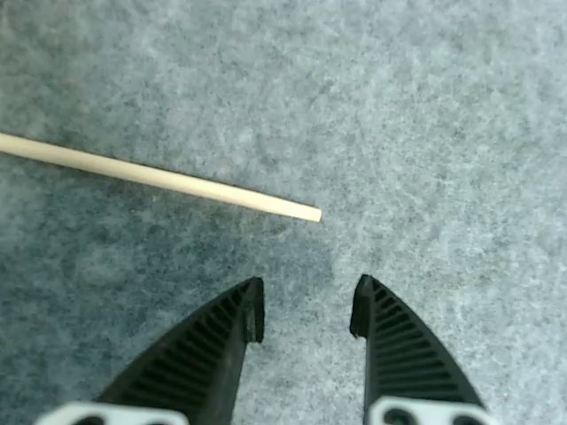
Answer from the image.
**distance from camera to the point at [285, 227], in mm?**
Depth: 140mm.

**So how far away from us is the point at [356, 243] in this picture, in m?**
Somewhere near 0.143m.

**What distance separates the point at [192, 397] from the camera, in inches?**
The camera is 3.1in from the point at [192, 397].

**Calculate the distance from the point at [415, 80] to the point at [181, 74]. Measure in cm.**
~8.7cm

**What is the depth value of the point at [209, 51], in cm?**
That's 14.2cm.

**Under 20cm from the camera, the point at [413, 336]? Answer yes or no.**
yes

